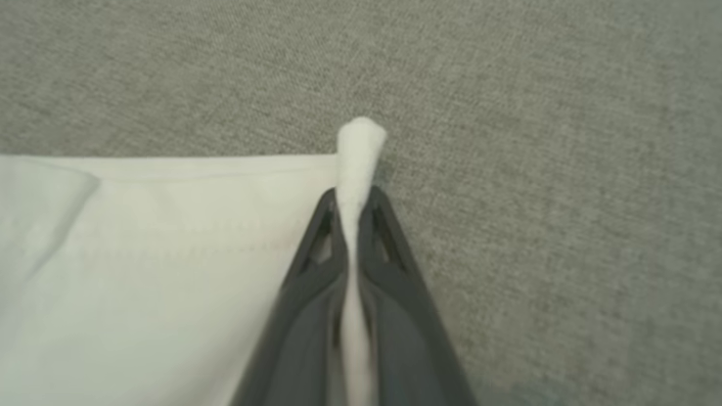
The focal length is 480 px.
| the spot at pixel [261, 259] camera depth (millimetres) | 93 |
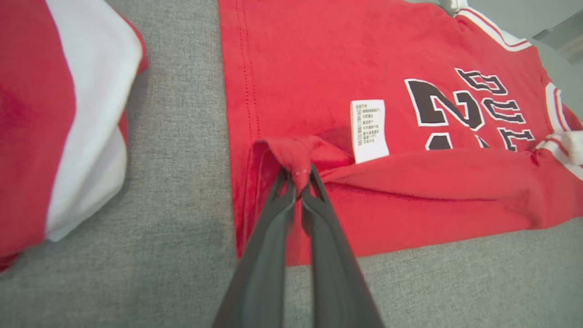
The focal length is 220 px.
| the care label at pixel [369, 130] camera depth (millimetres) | 120 |
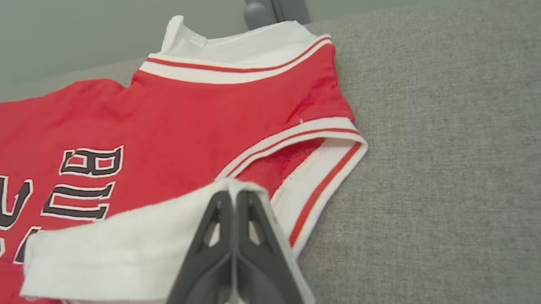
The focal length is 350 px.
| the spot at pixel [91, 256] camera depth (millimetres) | 136 |
